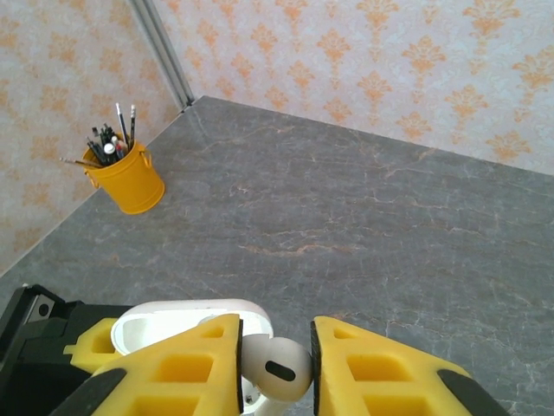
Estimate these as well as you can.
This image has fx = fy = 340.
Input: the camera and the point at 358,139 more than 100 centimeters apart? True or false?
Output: False.
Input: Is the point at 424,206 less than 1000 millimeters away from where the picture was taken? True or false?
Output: True.
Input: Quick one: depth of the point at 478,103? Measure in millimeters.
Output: 489 millimeters.
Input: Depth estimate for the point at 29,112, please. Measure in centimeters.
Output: 61.0 centimeters.
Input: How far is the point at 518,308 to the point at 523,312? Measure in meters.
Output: 0.006 meters.
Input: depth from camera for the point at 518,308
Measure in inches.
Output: 15.6 inches.
